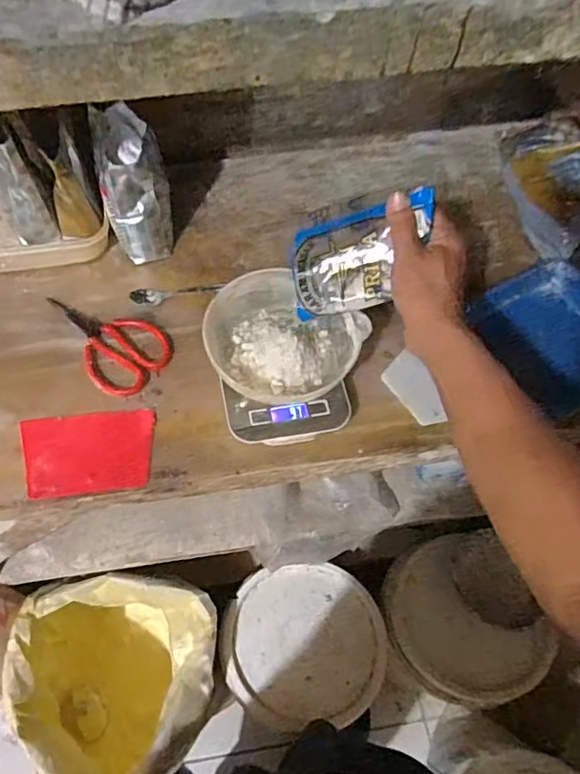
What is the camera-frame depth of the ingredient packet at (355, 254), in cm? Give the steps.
Edge pixels: (291, 272), (434, 223)
True size across the line of sight ~ 14.3 cm
Size in the image = sqrt((434 - 291)**2 + (272 - 223)**2) = 151 px
Focal length ~ 560 px
Distance = focal length * true size / size in the image = 560 * 14.3 / 151 = 53.0 cm
